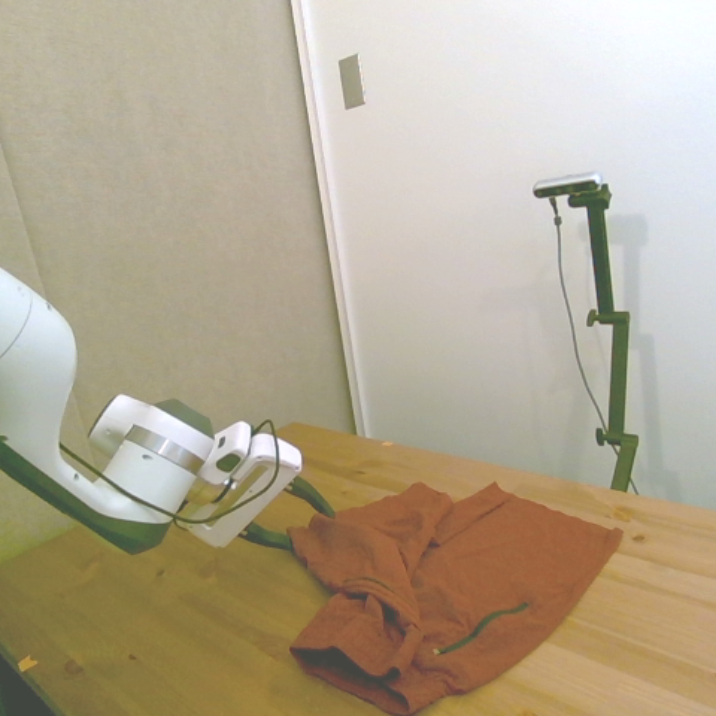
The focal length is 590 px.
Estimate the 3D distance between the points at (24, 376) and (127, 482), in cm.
19.1
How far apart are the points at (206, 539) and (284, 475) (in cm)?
16.2
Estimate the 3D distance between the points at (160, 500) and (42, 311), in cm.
25.0
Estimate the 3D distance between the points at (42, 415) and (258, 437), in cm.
31.4
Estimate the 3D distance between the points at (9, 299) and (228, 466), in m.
0.361
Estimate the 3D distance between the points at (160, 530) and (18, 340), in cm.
27.6
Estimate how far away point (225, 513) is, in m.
0.839
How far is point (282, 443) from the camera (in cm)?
81.9
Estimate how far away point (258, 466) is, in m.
0.808
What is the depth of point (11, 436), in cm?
52.5
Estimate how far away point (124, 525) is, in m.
0.636
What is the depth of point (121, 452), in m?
0.679
